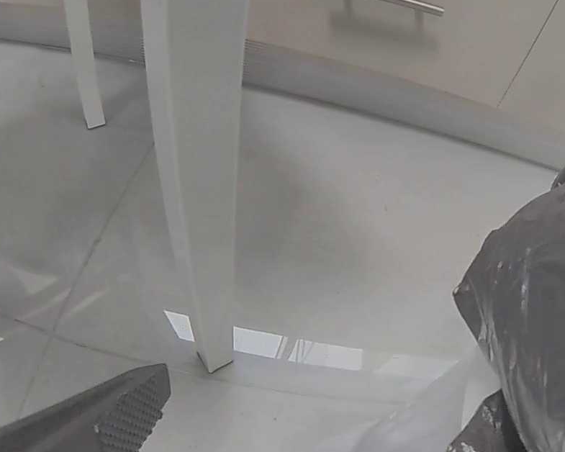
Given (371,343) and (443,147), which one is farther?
(443,147)

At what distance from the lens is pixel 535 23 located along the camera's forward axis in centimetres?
38.3

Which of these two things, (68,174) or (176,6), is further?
(68,174)

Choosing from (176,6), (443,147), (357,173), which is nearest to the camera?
(176,6)

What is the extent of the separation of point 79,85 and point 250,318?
361 mm

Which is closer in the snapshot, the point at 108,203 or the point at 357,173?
the point at 108,203

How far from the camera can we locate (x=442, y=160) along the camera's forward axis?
573 millimetres

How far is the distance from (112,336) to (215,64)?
0.305 meters

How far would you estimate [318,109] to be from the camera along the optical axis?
1.979ft

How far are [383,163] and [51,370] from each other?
49.0cm

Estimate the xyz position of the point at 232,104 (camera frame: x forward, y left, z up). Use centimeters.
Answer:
(12.6, 1.8, 4.2)

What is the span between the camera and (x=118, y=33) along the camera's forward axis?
57.2 centimetres

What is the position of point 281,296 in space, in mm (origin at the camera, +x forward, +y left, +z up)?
(386, 1, -73)

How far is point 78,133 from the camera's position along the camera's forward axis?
0.487 metres

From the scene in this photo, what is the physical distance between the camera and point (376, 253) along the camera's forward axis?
0.436 m

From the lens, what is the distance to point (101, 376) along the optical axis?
1.030ft

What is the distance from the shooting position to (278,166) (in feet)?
1.660

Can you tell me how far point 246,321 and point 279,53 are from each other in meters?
0.404

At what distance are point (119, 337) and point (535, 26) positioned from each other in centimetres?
61.6

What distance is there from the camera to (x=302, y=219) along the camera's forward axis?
45.3cm

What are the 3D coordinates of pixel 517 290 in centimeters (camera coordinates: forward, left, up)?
(8.9, -6.4, -1.9)

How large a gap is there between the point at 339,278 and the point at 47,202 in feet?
1.157

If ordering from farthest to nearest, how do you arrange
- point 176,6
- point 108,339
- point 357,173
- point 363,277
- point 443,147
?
point 443,147 > point 357,173 > point 363,277 > point 108,339 > point 176,6
